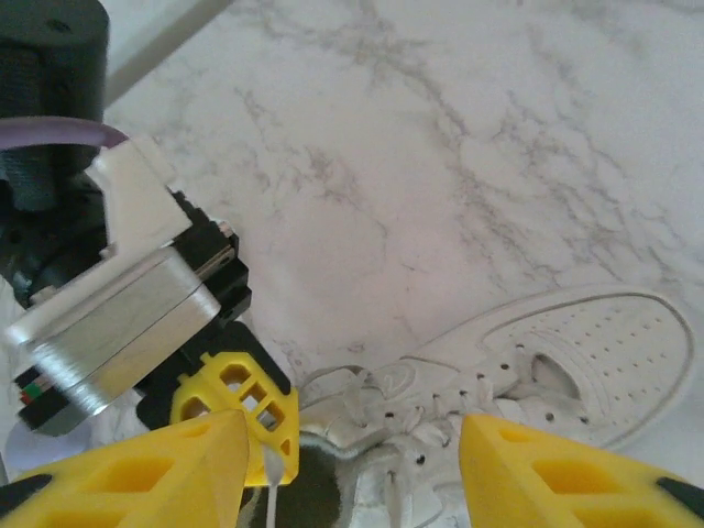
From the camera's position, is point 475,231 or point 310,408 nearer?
point 310,408

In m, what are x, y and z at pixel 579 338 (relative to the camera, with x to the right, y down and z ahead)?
(0.113, 0.035, 0.213)

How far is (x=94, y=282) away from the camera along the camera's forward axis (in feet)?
0.356

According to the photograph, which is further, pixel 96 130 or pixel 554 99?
pixel 554 99

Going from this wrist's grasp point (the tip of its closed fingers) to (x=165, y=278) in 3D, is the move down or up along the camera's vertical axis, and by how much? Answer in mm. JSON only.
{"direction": "up", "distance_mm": 33}

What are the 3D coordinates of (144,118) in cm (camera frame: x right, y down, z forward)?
(-24.4, -17.6, 50.6)

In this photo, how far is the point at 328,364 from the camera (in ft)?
1.014

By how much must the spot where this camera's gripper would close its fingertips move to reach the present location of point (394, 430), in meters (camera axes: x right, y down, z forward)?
(0.017, 0.033, 0.089)

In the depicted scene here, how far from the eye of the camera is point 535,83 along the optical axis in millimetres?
363

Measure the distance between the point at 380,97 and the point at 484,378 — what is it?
0.296 m

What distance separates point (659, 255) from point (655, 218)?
0.092ft

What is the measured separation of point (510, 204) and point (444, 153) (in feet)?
0.240

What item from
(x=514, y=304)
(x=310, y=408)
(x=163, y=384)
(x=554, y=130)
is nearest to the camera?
(x=163, y=384)

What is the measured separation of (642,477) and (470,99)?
1.195 feet

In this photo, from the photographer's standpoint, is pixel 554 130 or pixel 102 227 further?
pixel 554 130

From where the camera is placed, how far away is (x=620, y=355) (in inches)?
8.08

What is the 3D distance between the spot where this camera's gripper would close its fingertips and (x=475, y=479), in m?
0.026

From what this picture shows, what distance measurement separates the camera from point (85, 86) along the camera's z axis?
5.93 inches

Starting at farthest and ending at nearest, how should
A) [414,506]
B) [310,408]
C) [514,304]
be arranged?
[514,304]
[310,408]
[414,506]

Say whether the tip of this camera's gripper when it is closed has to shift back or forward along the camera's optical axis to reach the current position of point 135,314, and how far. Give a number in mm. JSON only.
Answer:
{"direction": "forward", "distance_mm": 18}

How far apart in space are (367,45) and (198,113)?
199 millimetres

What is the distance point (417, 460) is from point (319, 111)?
0.344 meters

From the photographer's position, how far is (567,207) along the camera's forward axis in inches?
12.11

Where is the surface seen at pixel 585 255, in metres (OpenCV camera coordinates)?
(0.157, -0.008, 0.289)

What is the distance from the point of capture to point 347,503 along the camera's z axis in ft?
0.579

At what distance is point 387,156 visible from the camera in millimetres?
375

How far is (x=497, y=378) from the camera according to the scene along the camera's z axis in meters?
0.207
